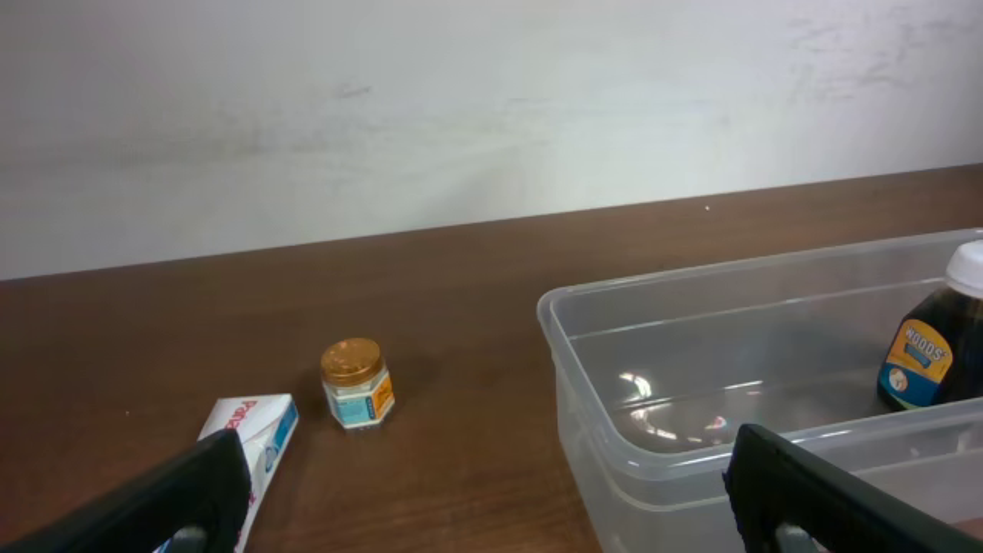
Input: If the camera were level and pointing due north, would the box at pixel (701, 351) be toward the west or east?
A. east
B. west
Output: A
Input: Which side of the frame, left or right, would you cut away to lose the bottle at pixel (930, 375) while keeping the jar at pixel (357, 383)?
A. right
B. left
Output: A
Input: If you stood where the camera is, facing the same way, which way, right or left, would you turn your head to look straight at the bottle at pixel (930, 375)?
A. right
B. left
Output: A
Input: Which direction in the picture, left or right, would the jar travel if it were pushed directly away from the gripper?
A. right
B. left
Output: B
